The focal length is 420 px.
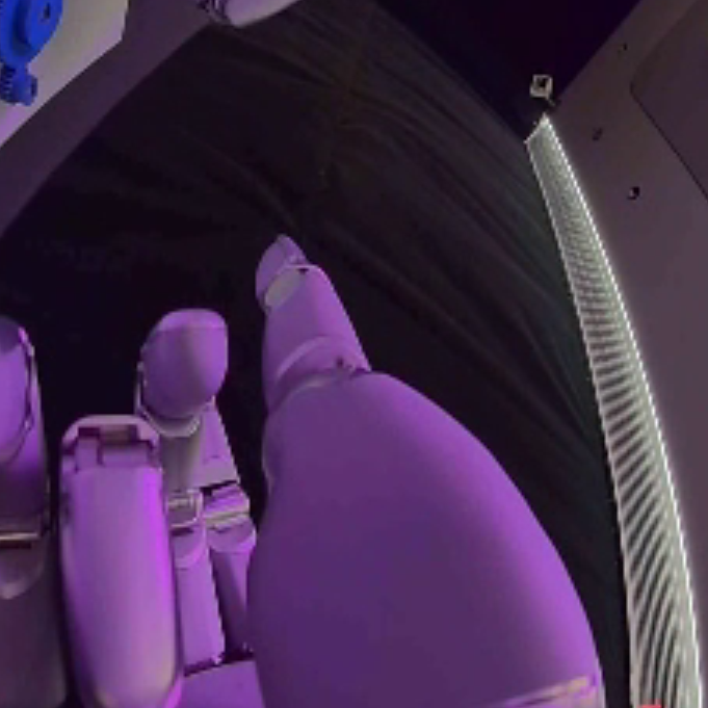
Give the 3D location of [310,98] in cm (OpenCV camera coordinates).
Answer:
(-13.1, -69.3, 132.8)

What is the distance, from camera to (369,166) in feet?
4.442

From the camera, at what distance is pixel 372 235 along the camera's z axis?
1187mm

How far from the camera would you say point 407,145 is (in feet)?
5.383

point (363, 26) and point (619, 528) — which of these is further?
point (363, 26)

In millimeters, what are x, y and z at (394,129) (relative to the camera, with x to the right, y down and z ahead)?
(175, -726, 1627)

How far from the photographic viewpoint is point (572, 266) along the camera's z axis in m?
2.365

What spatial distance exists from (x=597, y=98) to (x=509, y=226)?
58.41 inches

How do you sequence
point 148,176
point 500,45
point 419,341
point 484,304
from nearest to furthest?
1. point 148,176
2. point 419,341
3. point 484,304
4. point 500,45

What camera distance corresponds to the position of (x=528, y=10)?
103.17 inches

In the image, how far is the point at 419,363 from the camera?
1078 millimetres

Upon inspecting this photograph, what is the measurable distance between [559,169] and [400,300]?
7.508 feet

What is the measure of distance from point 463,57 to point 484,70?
0.189 meters

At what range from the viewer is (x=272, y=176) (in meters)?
1.020

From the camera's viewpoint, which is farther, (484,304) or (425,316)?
(484,304)

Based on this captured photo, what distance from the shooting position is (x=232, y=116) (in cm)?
102.5

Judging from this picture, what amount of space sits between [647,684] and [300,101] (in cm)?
200.3

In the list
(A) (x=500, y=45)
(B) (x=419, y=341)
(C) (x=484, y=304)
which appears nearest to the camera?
(B) (x=419, y=341)

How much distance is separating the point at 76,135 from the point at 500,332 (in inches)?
54.39

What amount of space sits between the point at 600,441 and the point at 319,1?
212.7 cm

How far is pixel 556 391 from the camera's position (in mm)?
1601

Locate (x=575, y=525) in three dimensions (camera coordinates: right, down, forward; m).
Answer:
(0.780, 0.452, 1.309)

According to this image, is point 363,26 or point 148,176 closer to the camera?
point 148,176
